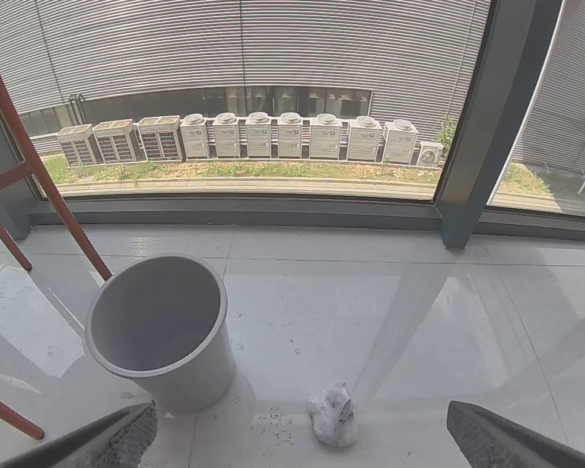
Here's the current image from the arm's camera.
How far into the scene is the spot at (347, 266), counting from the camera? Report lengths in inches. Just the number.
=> 30.5
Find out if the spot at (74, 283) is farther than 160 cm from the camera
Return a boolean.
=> false
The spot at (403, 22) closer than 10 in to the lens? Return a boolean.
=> false
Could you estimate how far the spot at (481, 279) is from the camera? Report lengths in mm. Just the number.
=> 751
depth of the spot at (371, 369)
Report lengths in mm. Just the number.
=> 564
